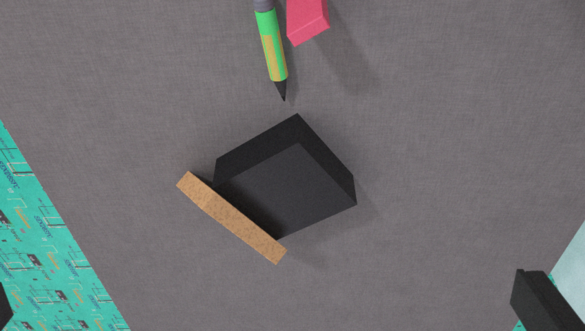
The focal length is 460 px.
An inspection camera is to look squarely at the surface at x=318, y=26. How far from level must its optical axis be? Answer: 90 deg
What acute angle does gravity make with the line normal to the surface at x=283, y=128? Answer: 90 deg
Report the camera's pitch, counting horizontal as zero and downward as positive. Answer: 45 deg
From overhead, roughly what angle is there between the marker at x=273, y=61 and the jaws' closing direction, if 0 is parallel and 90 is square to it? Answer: 83 deg
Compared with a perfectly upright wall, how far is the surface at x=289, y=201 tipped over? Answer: 90 deg
